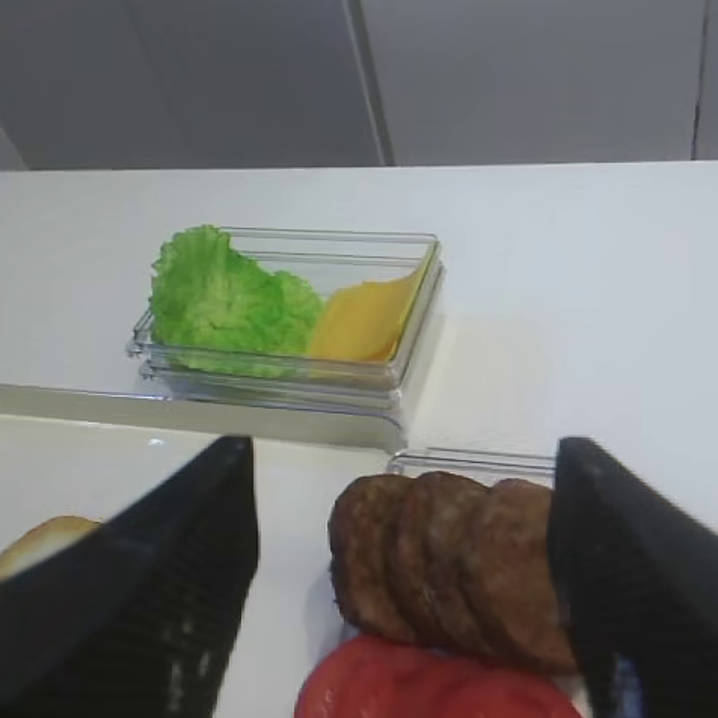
**State the lateral offset of the yellow cheese at (364, 317) with respect to the gripper tips.**
Left 2.7 cm.

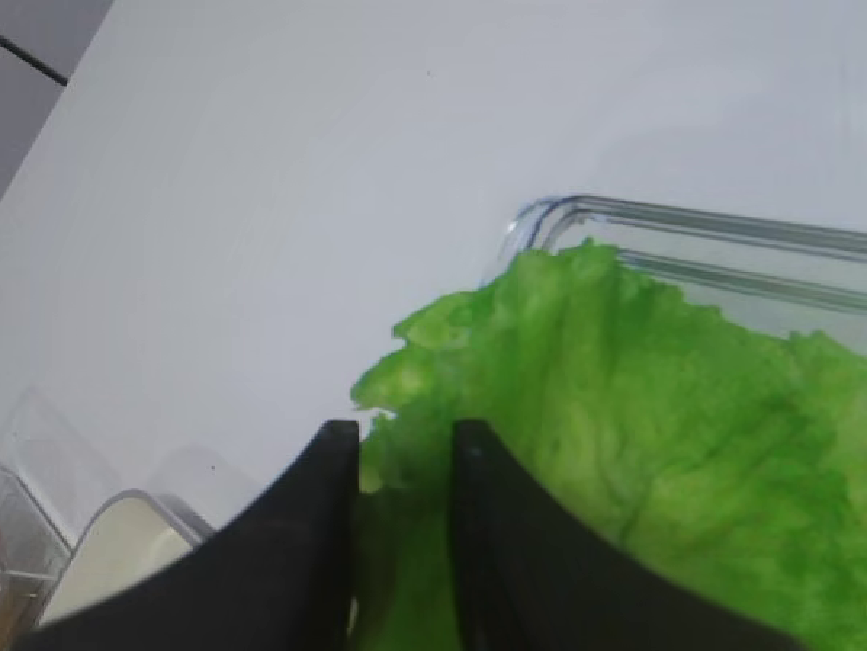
**State the lateral offset of the lettuce at (635, 438) with respect to the gripper tips.**
Right 4.8 cm.

